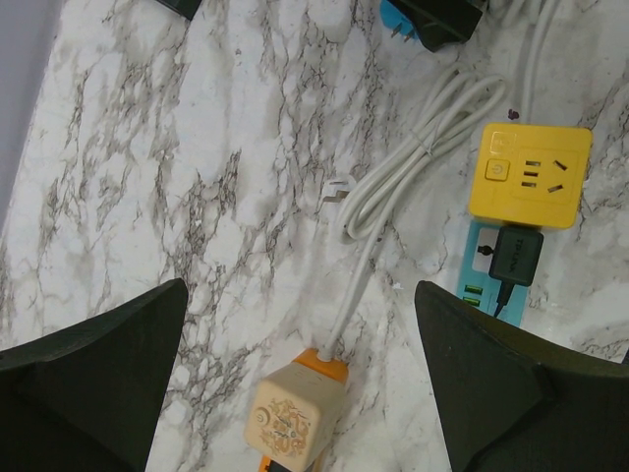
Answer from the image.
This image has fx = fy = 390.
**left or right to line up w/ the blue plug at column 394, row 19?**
right

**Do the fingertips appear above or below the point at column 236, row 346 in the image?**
above

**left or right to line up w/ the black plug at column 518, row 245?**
right

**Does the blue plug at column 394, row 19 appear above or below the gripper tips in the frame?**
above

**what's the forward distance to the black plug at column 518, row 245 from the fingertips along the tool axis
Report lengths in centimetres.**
7.1 centimetres

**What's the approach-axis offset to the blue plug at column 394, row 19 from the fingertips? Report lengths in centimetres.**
27.8 centimetres

